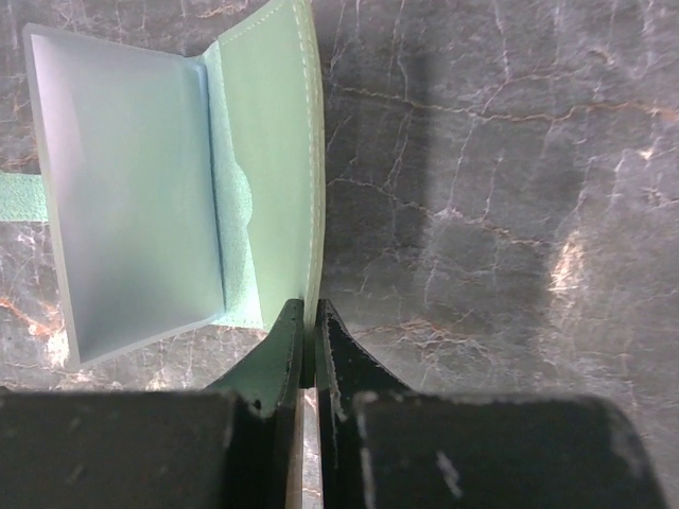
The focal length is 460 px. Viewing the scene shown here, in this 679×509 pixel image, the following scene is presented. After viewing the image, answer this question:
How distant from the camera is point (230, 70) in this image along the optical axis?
155 mm

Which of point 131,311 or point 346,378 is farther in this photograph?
point 131,311

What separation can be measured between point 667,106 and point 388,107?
0.249 feet

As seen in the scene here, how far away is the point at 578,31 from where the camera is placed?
13.0cm

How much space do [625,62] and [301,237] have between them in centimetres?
10.2

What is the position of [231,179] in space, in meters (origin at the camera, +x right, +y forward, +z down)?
(-0.039, 0.165, -0.027)

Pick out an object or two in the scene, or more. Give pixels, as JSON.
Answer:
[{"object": "clear pockets", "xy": [132, 202]}]

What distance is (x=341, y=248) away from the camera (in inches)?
6.42

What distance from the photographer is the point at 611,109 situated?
130 mm

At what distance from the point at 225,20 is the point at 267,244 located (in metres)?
0.09

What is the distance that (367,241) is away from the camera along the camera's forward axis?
15.9 centimetres

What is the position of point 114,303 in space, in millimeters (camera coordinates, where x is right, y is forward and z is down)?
(-73, 144, 16)

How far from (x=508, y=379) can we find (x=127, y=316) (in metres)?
0.13

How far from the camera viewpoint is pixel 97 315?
0.14 m

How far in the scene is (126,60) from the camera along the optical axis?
14.1cm

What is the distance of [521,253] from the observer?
0.14 metres

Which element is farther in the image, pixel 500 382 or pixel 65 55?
pixel 500 382
